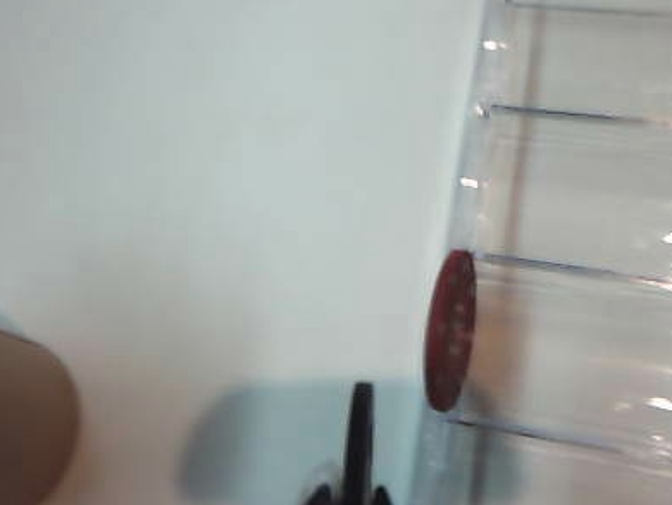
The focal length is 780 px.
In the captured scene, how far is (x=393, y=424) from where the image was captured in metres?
0.208

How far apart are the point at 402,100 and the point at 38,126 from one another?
0.115 meters

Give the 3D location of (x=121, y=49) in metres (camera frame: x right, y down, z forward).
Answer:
(-0.067, -0.064, 0.253)

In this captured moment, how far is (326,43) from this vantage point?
0.235m

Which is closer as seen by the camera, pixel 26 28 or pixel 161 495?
pixel 161 495

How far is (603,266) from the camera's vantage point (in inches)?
7.91

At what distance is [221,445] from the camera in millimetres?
219

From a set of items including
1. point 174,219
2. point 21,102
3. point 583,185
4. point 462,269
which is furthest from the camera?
point 21,102

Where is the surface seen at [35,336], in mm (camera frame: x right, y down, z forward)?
(-86, 24, 240)

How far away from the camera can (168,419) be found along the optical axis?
224 millimetres

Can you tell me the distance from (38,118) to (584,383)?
0.183 meters

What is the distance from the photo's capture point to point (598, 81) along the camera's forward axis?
21.1cm

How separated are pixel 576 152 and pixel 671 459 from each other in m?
0.082

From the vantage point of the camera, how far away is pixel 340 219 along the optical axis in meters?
0.223

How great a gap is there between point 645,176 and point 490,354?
0.063 m

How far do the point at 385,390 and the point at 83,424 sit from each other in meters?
0.085

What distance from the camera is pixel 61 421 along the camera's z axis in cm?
22.3

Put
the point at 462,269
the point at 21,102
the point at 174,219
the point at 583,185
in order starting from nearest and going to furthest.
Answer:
the point at 462,269 < the point at 583,185 < the point at 174,219 < the point at 21,102

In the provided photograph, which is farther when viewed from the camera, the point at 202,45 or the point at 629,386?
the point at 202,45

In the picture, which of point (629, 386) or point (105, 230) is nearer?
point (629, 386)

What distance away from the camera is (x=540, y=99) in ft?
0.703

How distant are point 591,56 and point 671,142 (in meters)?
0.033

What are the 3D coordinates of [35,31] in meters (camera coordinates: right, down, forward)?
(-0.096, -0.071, 0.262)
